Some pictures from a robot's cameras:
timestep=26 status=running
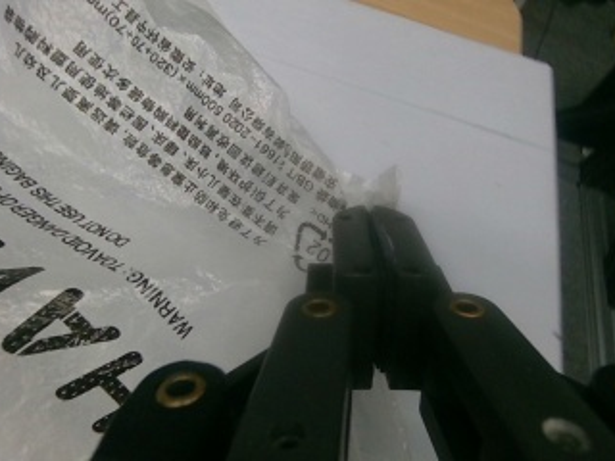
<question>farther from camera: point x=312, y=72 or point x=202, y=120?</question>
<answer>point x=312, y=72</answer>
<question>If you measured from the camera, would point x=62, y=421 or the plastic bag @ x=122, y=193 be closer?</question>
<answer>point x=62, y=421</answer>
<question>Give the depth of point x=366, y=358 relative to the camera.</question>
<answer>8.0 cm</answer>
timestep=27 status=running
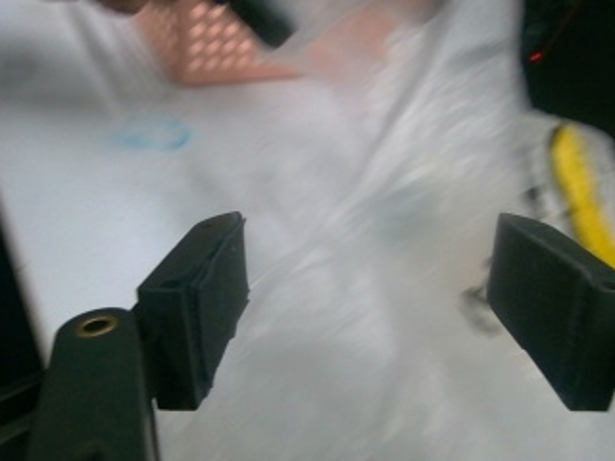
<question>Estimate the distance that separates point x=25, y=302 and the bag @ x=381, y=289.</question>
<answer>20.0 cm</answer>
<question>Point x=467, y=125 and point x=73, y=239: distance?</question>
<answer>39.3 cm</answer>
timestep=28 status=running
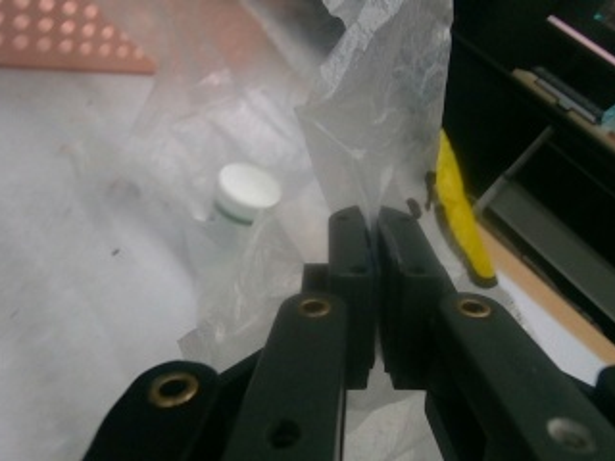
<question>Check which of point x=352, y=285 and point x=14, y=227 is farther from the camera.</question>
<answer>point x=14, y=227</answer>
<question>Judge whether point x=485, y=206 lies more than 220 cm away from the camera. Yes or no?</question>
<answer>no</answer>
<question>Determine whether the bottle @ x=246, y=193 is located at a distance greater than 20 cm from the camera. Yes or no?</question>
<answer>yes</answer>
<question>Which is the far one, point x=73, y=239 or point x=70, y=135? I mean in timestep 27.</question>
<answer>point x=70, y=135</answer>
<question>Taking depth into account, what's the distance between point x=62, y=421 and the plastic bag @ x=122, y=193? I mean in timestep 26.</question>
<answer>6.6 cm</answer>
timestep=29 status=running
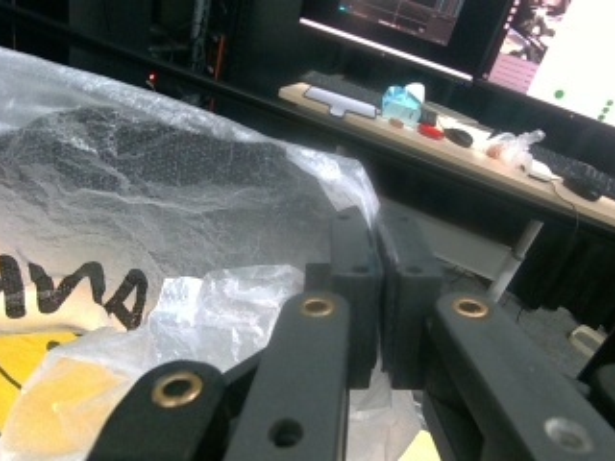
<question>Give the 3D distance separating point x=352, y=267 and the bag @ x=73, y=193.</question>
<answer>13.5 cm</answer>
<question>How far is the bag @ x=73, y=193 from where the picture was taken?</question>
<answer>17.0 cm</answer>
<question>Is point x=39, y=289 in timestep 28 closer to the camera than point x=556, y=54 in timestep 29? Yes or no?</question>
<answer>yes</answer>
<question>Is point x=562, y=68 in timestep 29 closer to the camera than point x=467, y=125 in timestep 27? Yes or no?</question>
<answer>no</answer>
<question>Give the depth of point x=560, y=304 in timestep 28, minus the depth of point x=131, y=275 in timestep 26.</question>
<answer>33.3 cm</answer>
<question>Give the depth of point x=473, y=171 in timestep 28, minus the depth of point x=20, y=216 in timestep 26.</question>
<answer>155.7 cm</answer>
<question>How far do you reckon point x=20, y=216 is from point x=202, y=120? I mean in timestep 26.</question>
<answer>6.0 cm</answer>
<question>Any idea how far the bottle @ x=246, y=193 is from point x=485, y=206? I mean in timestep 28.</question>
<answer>158.1 cm</answer>
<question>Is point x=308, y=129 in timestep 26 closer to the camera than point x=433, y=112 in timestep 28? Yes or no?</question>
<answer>no</answer>
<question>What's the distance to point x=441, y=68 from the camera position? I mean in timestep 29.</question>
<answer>128.6 cm</answer>
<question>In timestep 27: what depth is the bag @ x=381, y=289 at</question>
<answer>27.3 cm</answer>
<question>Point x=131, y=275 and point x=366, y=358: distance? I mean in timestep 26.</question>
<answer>7.5 cm</answer>
